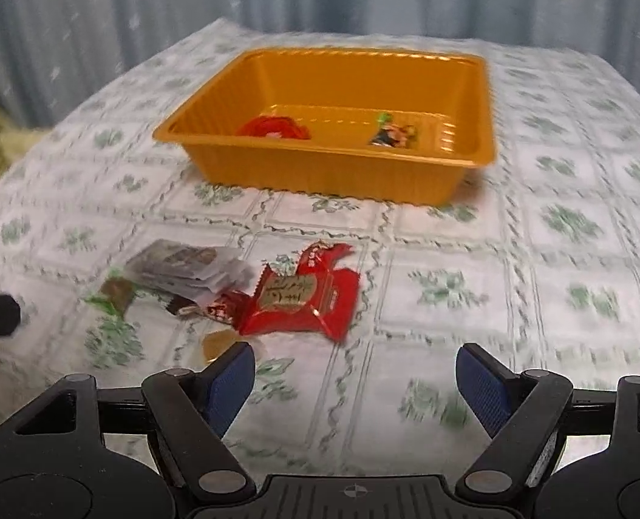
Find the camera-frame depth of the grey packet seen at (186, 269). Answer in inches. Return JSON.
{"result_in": 10.6}
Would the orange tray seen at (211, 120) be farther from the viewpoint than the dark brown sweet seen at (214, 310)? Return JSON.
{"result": true}
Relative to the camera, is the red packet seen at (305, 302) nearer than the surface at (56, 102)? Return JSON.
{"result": true}
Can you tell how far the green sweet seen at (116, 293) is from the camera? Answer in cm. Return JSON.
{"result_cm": 29.2}
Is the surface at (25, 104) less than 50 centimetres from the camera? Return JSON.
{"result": false}
